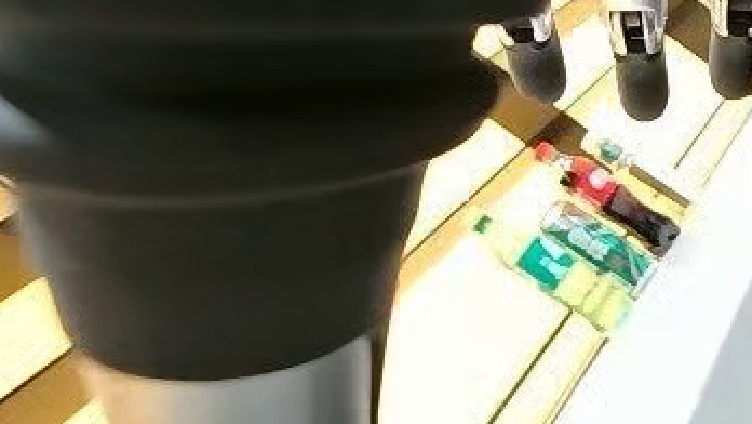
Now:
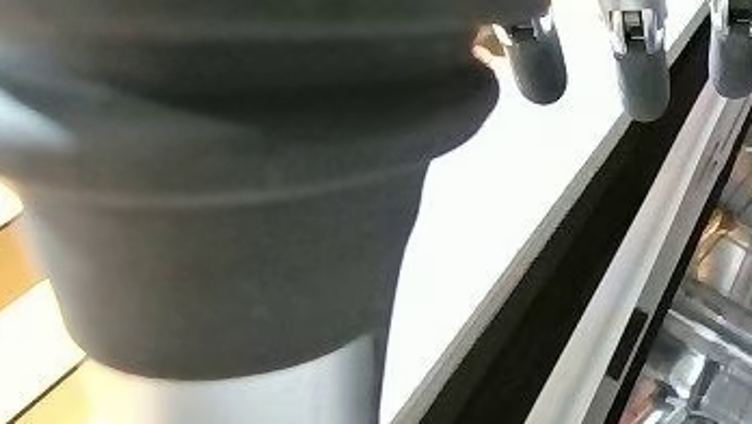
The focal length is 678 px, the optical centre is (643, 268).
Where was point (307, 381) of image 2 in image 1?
on the gripper
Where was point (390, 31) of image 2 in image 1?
on the gripper
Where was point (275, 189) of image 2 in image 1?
on the gripper
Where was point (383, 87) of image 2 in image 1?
on the gripper
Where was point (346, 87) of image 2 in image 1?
on the gripper
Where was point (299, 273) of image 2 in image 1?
on the gripper
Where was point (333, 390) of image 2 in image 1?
on the gripper
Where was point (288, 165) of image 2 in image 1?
on the gripper
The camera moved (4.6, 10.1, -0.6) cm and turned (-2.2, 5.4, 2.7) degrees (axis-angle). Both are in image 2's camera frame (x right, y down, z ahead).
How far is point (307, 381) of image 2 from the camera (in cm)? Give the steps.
Match in image 1: it moves with the camera, so can't triangulate
Depth ≈ 6.4 cm
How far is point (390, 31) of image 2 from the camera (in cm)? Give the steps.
Match in image 1: it moves with the camera, so can't triangulate
Depth ≈ 5.4 cm
